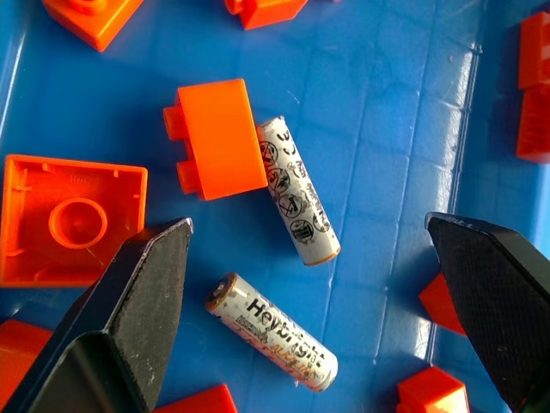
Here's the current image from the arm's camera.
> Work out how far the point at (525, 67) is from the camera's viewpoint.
Around 15.6 cm.
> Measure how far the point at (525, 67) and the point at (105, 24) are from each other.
~17.6 cm
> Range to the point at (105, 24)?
Looks like 9.4 cm.
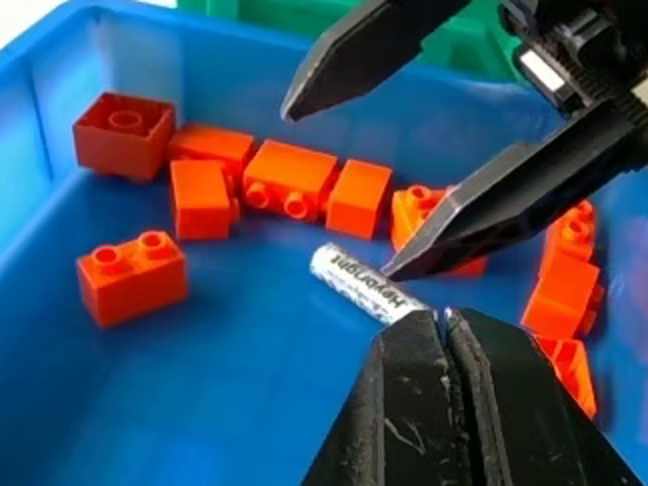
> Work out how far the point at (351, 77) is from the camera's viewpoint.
Around 27.1 cm.
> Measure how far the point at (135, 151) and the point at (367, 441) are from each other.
~25.0 cm
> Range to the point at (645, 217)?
Looks like 25.0 cm.
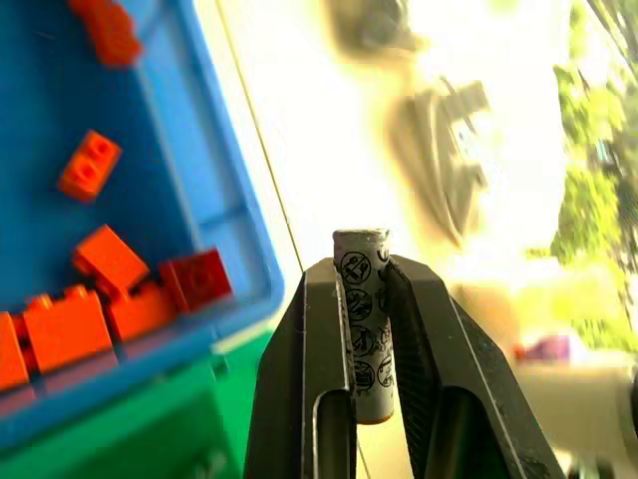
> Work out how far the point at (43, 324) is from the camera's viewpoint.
Around 16.1 cm.
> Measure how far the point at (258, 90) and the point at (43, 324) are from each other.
~21.8 cm
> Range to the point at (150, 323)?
Looks like 18.8 cm.
